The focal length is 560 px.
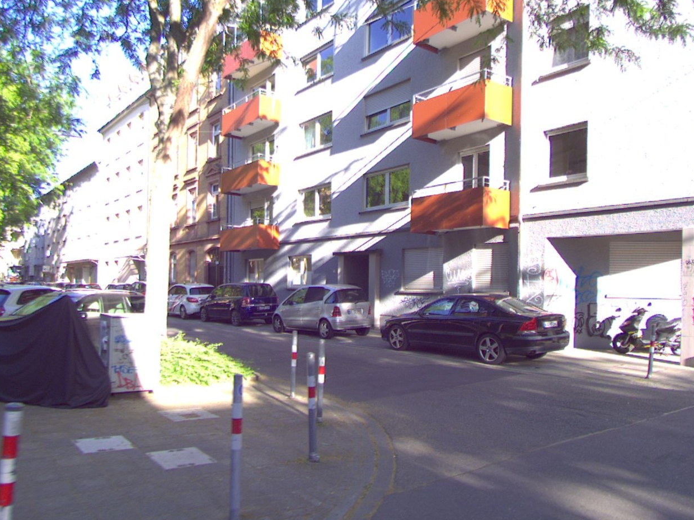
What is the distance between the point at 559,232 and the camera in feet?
48.5

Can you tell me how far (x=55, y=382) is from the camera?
6532 millimetres

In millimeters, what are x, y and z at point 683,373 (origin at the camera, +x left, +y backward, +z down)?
(-6407, -11314, 2103)

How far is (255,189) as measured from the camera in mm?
26715

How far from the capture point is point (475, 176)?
15390 mm

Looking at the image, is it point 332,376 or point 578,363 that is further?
point 578,363

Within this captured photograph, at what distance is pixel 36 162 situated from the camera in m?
39.6

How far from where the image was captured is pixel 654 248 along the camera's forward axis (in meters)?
14.9

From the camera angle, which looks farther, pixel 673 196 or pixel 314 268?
pixel 314 268

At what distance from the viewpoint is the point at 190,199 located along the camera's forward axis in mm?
32778

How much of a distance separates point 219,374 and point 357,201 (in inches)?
501

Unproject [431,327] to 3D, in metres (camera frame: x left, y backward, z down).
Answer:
(-1.97, -13.31, 1.54)

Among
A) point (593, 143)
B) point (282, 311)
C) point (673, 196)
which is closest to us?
point (673, 196)

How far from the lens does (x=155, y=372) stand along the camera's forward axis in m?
8.51

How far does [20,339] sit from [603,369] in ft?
33.7

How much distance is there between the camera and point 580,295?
14860 mm

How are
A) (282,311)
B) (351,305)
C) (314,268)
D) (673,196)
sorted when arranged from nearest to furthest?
(673,196), (351,305), (282,311), (314,268)

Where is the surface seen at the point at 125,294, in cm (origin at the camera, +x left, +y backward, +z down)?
(506, -1226, 77)

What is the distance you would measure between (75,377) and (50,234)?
218ft

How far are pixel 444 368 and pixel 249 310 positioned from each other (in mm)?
10885

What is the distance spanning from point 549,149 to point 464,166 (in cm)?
311

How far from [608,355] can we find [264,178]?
15694 mm

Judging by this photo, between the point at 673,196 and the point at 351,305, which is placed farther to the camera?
the point at 351,305
